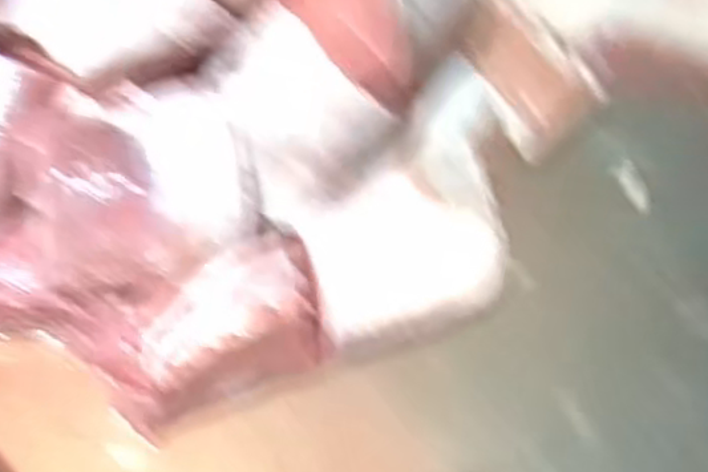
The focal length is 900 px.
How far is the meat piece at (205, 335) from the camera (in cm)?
67.9
